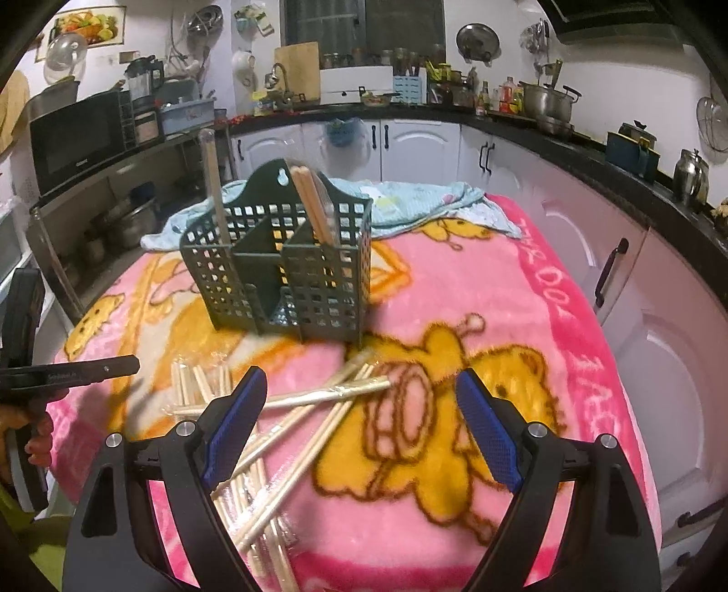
range the surface at (509, 444) to the surface at (214, 363): 0.269 meters
depth at the surface at (431, 81): 1.370 meters
the surface at (307, 158) rearward offset from the surface at (509, 444): 1.283 meters
